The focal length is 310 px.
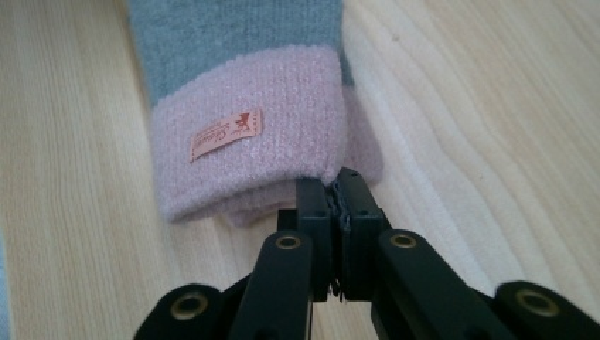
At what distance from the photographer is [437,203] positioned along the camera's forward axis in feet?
0.500

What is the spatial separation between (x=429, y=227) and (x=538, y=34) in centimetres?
13.3

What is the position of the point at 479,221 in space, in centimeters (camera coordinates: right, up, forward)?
(8.8, -2.5, 15.0)

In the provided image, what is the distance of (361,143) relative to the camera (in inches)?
6.36

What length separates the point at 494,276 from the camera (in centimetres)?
14.3

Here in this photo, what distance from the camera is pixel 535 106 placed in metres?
0.165

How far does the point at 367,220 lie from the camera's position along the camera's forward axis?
7.4 cm

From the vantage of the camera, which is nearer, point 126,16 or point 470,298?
point 470,298

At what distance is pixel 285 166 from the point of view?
0.311 ft

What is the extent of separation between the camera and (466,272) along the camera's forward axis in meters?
0.144

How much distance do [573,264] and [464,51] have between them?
0.121 metres

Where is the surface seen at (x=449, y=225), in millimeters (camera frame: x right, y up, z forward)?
(73, -27, 149)

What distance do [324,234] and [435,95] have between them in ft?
0.420

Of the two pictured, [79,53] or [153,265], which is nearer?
[153,265]

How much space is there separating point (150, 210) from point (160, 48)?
3.30 inches

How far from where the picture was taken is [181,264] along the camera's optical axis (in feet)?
0.487

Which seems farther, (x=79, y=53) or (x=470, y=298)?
(x=79, y=53)

